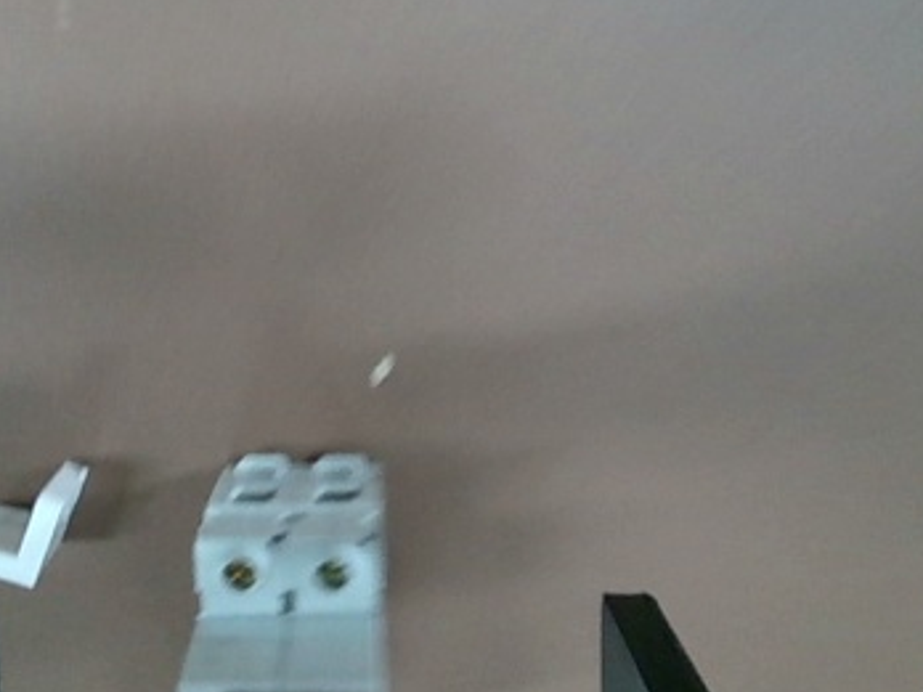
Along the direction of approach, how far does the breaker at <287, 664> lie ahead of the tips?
1.5 centimetres
